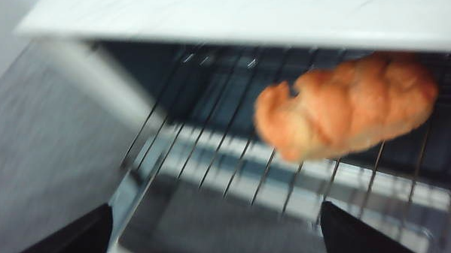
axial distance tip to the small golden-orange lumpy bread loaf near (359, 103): 8.6 centimetres
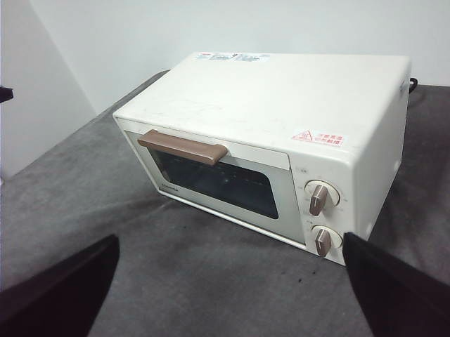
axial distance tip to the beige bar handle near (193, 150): 25.2 centimetres
